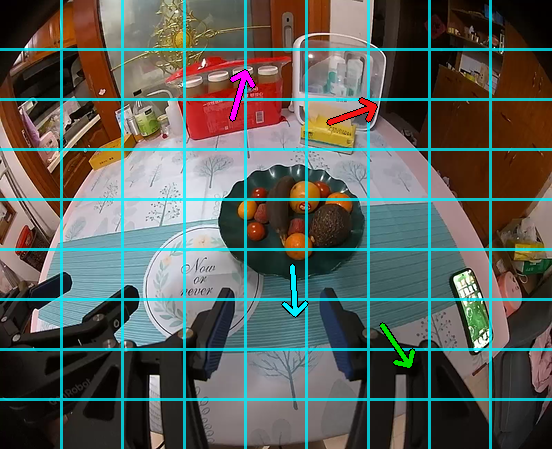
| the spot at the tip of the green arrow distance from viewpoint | 6.2 centimetres |
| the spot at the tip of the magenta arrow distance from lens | 41.7 centimetres |
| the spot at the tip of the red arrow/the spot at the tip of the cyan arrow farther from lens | the spot at the tip of the red arrow |
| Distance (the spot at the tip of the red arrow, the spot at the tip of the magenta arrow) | 37.1 centimetres |
